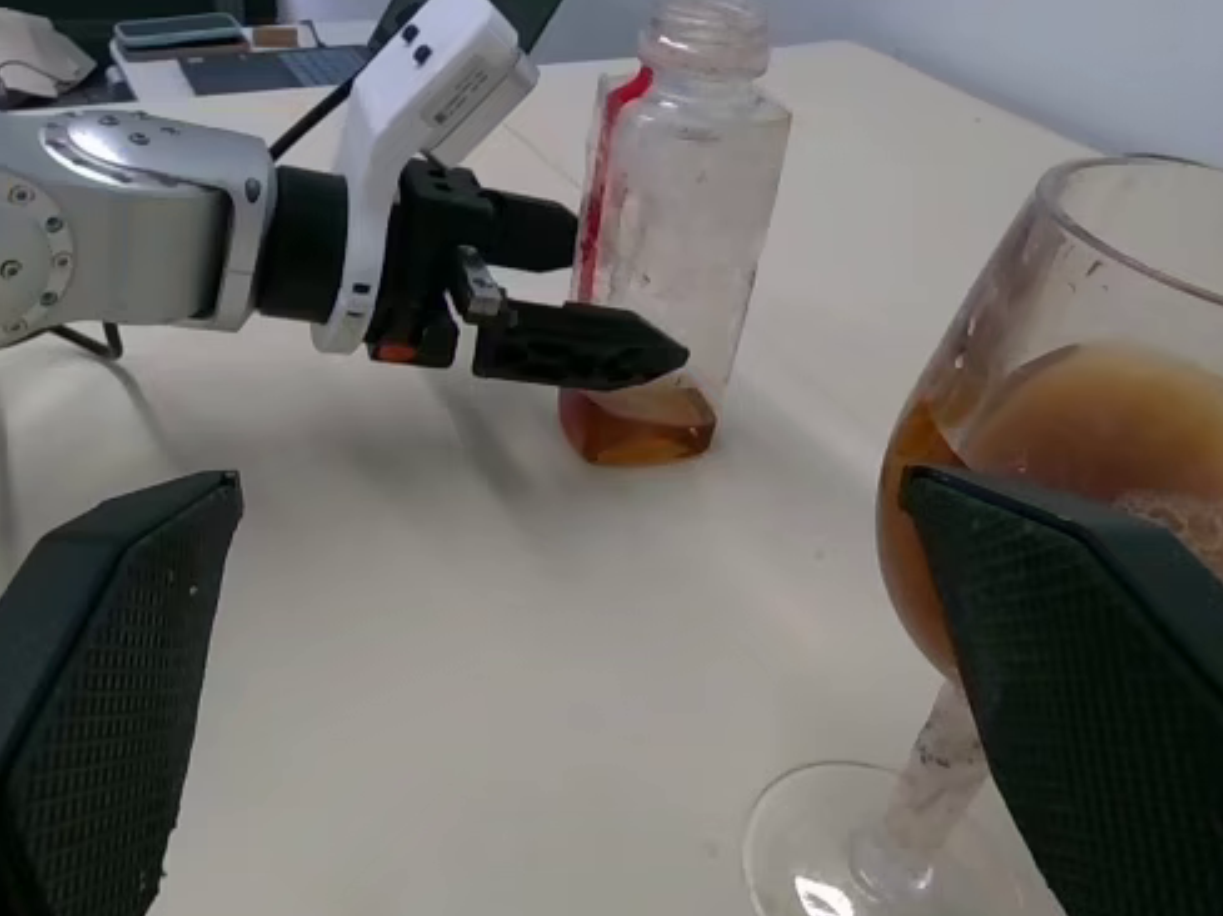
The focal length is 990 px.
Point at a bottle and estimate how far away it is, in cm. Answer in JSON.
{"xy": [691, 138], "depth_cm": 29.9}
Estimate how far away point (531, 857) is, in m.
0.244
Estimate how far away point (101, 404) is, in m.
0.378
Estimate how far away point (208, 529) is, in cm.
9.4
